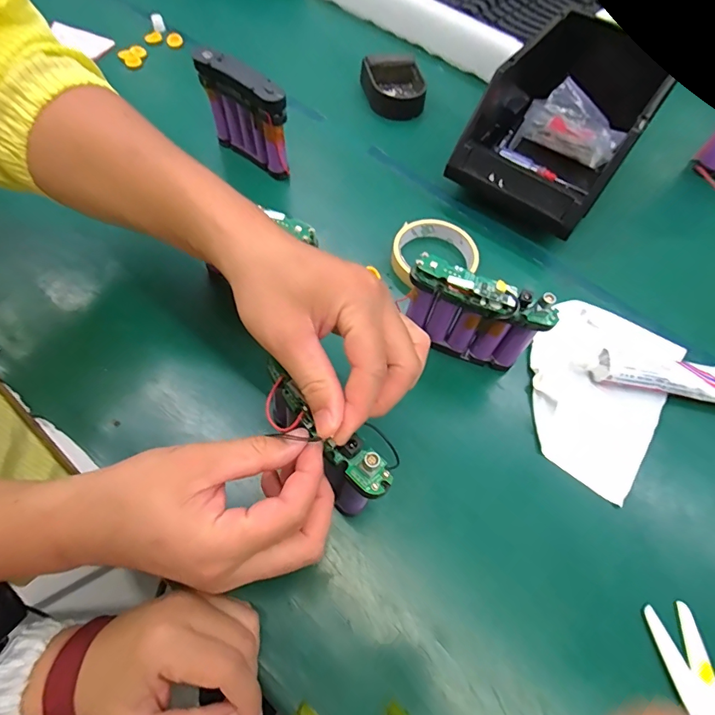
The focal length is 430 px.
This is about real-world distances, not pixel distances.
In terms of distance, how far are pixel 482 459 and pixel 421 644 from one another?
0.14 metres

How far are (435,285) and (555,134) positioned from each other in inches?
13.39

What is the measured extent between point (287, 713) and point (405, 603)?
0.320 feet

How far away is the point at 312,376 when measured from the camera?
240 mm

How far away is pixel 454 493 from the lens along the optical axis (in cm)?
33.7

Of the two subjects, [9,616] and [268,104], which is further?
[268,104]

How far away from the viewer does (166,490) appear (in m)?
0.22

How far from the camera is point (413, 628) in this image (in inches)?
11.64

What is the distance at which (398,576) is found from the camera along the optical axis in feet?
1.02

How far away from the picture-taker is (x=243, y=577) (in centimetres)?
22.9

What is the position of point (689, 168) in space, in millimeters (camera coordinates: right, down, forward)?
(453, -258, 590)

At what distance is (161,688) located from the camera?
23.2 centimetres

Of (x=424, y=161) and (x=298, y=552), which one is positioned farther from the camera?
(x=424, y=161)

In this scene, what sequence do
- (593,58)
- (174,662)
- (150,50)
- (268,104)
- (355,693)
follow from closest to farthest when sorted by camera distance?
(174,662) < (355,693) < (268,104) < (593,58) < (150,50)

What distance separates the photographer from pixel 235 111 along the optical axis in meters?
0.48

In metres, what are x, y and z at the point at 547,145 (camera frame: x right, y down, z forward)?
(0.237, -0.264, 0.540)

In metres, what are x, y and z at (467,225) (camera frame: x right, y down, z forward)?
(0.127, -0.152, 0.499)

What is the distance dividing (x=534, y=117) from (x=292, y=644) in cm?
62.8

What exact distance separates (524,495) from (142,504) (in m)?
0.27

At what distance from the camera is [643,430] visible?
38.2 cm

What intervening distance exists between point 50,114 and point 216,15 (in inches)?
27.21

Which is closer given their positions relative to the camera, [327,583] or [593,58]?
[327,583]

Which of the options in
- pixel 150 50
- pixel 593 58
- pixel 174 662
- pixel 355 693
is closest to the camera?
pixel 174 662
